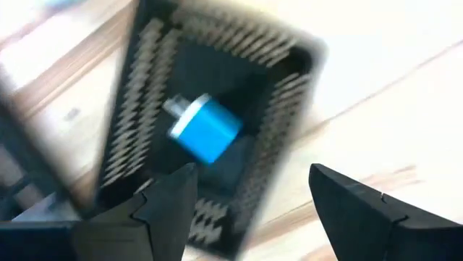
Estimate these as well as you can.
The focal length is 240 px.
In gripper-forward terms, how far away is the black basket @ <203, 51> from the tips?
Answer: approx. 0.095 meters
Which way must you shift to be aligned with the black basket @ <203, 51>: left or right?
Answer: left
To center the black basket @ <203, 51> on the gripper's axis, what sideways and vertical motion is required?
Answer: 0.034 meters left, 0.050 meters up
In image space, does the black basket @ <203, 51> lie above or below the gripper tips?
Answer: above
